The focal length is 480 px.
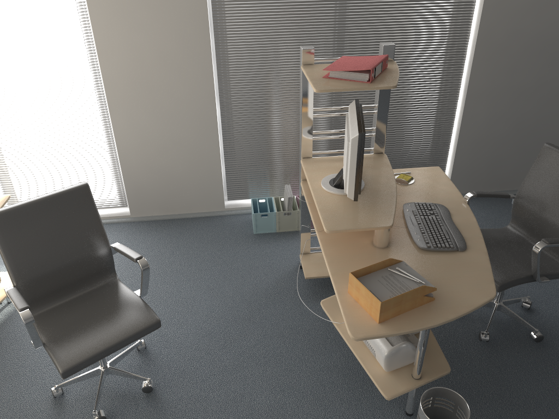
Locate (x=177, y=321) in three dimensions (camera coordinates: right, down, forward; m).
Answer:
(-0.65, 0.71, 3.09)

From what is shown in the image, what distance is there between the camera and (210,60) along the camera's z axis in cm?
353

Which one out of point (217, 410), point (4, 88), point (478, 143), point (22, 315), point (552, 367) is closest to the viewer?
point (22, 315)

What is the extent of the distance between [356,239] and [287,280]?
0.99 meters

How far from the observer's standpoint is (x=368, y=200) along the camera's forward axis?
2.59m

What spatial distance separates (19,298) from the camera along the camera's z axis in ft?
7.05

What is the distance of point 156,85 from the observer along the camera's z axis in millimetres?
3581

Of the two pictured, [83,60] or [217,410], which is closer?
[217,410]

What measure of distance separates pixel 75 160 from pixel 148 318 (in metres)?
2.04

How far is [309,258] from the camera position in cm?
340

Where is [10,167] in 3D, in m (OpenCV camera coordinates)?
(-2.15, -0.34, 3.86)

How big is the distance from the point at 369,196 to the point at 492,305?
3.79 feet

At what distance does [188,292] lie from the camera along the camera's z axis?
3.33 metres

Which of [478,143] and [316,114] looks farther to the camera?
[478,143]

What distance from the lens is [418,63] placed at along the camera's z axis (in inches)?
149

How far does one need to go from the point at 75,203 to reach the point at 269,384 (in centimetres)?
141

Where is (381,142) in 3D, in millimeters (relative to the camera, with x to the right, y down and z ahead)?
(646, -428, 3070)

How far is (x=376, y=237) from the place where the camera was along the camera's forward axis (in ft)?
8.10

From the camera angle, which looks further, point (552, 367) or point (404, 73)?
point (404, 73)

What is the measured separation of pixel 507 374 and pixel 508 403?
20 cm

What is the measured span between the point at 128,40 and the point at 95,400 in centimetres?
235

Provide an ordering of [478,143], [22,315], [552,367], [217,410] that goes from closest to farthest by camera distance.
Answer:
1. [22,315]
2. [217,410]
3. [552,367]
4. [478,143]

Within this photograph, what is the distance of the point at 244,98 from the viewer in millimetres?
3773
